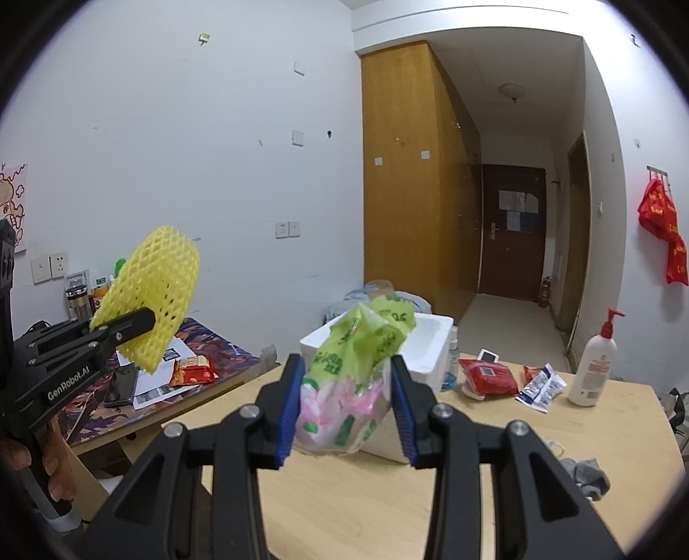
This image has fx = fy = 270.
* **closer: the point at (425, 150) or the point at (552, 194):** The point at (425, 150)
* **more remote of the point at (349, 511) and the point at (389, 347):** The point at (349, 511)
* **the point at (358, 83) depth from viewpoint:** 1607 mm
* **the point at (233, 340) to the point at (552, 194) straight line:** 4277 mm
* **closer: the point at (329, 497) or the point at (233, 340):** The point at (329, 497)
